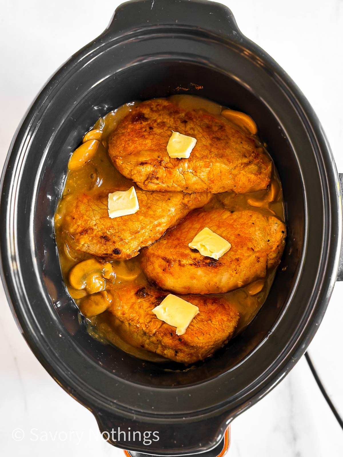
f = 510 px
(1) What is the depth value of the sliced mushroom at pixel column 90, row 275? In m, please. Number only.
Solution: 0.424
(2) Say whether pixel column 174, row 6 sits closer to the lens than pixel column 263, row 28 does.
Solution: Yes.
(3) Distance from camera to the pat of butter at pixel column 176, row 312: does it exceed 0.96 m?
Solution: No.
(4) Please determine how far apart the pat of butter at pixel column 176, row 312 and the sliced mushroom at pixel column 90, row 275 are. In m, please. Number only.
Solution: 0.078
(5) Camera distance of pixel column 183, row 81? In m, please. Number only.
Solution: 0.425
